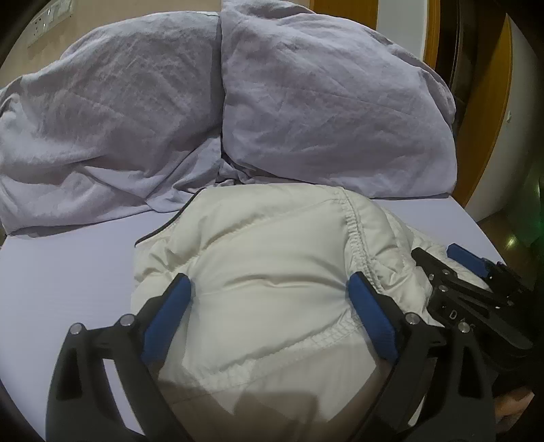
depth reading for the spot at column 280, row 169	0.311 m.
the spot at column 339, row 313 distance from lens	0.097 m.
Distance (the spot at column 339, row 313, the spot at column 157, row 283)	0.111 m.
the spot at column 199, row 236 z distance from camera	0.125 m.
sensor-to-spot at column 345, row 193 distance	0.140 m.
